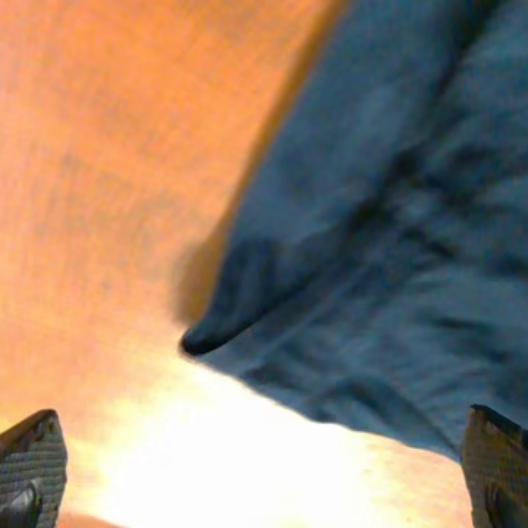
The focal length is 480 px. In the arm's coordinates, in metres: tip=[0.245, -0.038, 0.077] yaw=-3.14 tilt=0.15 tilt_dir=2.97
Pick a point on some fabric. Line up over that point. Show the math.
Fabric: at (481, 242)
Where the gripper would land: (230, 245)
Error right in the picture ≈ 0.099 m
Error up in the picture ≈ -0.004 m
Picture right, in the arm's axes = (cos(yaw), sin(yaw)) = (cos(-3.14), sin(-3.14)) = (-1.000, -0.002)
Picture up, in the arm's axes = (-sin(yaw), cos(yaw)) = (0.002, -1.000)
Move = error right * picture right + error up * picture up = 0.099 * (-1.000, -0.002) + (-0.004) * (0.002, -1.000) = (-0.099, 0.004) m
Target = tip + move = (0.245, -0.038) + (-0.099, 0.004) = (0.146, -0.034) m
Distance to move = sqrt((-0.099)^2 + 0.004^2) = 0.099 m
Lined up before moving (within 0.02 m)? 0.099 >= 0.02, so no
